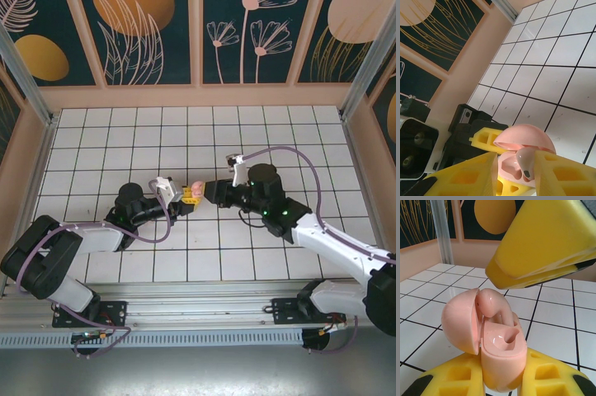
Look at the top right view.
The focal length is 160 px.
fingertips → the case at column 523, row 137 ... 2.0 centimetres
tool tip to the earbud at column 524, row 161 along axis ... 0.7 centimetres
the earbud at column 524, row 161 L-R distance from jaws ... 0.7 centimetres to the right
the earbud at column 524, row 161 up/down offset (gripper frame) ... 1.0 centimetres down
